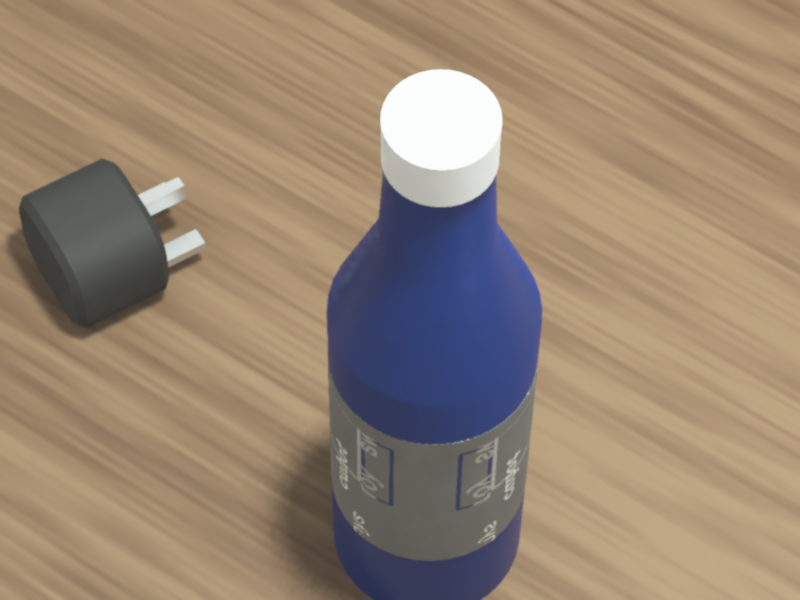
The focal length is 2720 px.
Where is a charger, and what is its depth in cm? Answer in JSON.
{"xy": [102, 240], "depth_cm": 88.2}
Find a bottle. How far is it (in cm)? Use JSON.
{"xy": [432, 359], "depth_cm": 73.1}
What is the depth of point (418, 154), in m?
0.671
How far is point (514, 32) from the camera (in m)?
0.977
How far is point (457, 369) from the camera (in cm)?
73.4
